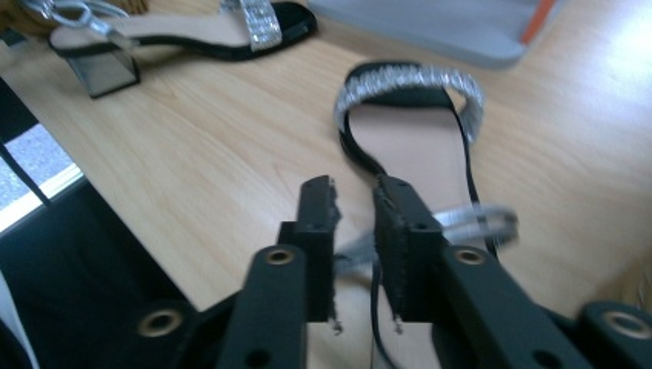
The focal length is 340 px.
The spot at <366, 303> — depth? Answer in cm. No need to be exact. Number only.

18

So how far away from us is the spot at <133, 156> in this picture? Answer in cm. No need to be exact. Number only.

27

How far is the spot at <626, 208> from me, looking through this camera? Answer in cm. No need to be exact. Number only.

20

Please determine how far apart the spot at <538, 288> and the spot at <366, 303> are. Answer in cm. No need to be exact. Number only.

9

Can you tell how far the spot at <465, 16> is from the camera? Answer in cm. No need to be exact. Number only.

33

